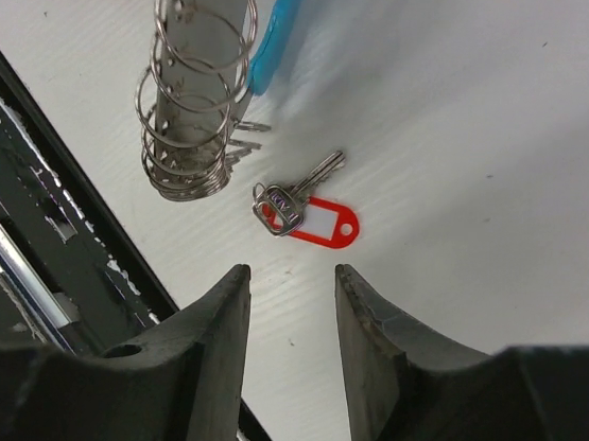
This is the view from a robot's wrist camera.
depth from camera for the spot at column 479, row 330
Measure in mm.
204 millimeters
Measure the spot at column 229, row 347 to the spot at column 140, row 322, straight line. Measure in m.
0.151 meters
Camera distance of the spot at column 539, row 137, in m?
0.182 meters
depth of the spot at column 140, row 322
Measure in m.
0.232 meters
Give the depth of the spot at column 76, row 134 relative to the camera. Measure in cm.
21.7 centimeters
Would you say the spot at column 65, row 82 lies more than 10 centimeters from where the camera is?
Yes
